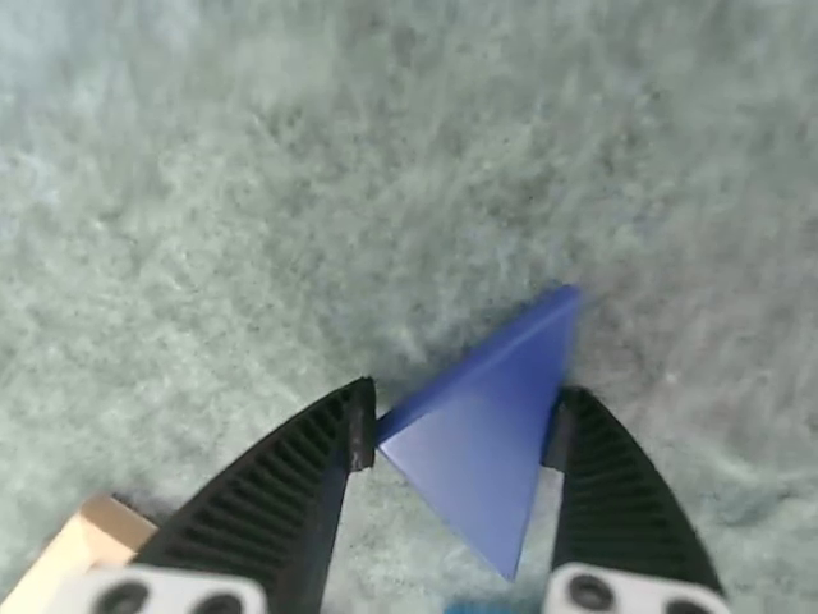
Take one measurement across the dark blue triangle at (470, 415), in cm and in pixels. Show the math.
Physical span ≈ 3.4 cm
Edge pixels: (404, 400), (546, 433)
Apparent span = √((546 − 404)² + (433 − 400)²) = 146 px
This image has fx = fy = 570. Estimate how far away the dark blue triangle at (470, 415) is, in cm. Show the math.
Distance from the camera = focal length × physical span / apparent span = 570 × 3.4 / 146 = 13.3 cm
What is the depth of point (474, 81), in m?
0.116
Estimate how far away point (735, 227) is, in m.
0.120
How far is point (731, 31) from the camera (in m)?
0.109
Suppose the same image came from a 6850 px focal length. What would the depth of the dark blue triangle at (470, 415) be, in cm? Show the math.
Distance from the camera = focal length × physical span / apparent span = 6850 × 3.4 / 146 = 159.5 cm
